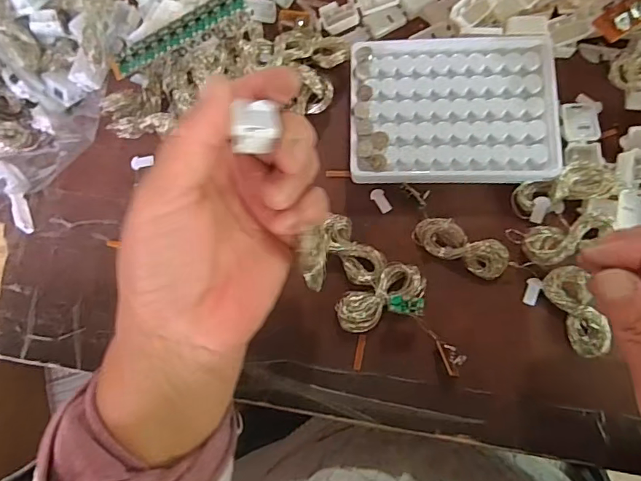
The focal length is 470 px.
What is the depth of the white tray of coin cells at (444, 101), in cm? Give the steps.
Endpoints: (350, 109), (559, 109)
True size ≈ 13.6 cm
Apparent size = 559 - 350 = 209 px
Depth = focal length · true size / apparent size = 470 · 13.6 / 209 = 30.6 cm
